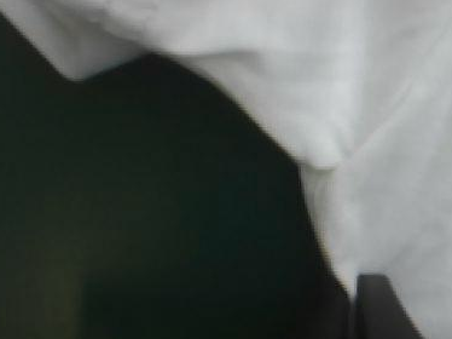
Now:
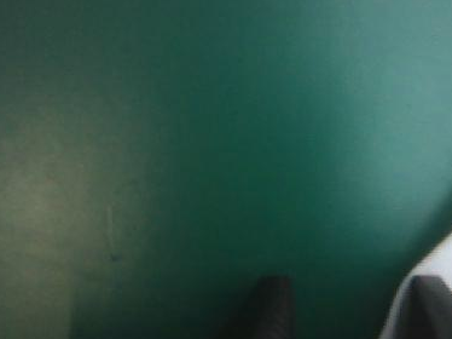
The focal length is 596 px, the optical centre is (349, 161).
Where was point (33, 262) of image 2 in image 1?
out of view
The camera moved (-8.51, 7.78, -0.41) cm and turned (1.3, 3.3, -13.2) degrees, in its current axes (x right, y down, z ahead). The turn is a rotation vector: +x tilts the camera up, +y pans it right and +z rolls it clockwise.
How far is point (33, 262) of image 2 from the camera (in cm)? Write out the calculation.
In image 1: out of view, so can't triangulate
Depth by eye ≈ 12.1 cm
